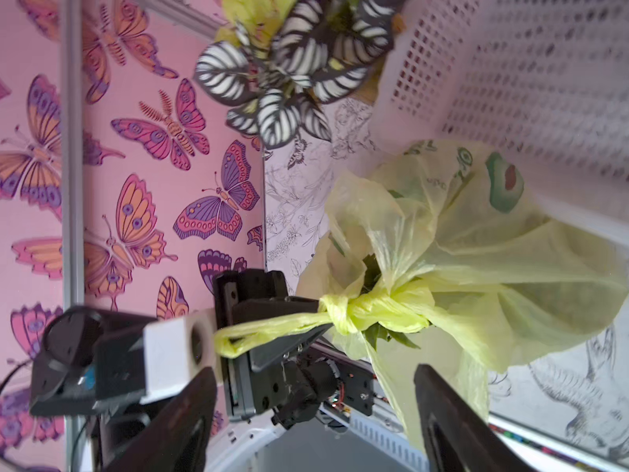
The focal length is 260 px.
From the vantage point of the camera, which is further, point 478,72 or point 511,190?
point 478,72

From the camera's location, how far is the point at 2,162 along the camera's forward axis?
1.467ft

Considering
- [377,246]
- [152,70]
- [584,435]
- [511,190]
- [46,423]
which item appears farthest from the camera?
[152,70]

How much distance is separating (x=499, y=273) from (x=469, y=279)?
2.1 centimetres

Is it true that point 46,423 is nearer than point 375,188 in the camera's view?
No

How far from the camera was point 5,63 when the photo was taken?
0.45 metres

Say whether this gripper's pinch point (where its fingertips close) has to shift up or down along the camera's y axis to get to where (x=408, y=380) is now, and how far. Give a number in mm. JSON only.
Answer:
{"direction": "down", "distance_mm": 54}

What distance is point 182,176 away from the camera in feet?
2.11

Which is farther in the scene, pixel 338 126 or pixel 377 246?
pixel 338 126

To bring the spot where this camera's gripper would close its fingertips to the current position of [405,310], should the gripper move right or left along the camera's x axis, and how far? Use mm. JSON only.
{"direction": "right", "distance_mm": 59}

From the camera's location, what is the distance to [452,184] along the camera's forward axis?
0.19m

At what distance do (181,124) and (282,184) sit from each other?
0.28m

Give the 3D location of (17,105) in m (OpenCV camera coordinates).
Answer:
(-0.517, -0.211, 0.458)

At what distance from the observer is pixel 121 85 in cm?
55.9

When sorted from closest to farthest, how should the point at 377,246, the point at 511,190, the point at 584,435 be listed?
the point at 377,246
the point at 511,190
the point at 584,435

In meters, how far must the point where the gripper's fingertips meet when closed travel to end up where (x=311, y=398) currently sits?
0.42

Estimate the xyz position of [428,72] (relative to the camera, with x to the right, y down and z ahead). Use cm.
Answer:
(14.9, -19.9, 34.4)

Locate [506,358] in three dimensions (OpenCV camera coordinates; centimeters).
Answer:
(12.9, 7.6, 17.9)

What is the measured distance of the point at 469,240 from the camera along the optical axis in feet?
0.62

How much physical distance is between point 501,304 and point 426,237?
97 millimetres

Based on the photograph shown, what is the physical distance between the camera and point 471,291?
0.19 metres

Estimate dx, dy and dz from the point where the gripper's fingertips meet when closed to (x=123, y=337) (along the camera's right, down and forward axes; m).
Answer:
(-0.092, -0.004, 0.031)

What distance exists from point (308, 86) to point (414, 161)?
0.447 ft

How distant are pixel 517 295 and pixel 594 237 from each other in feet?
0.25

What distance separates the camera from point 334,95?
0.796 feet

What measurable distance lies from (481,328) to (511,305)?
2.26 inches

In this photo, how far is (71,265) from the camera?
19.25 inches
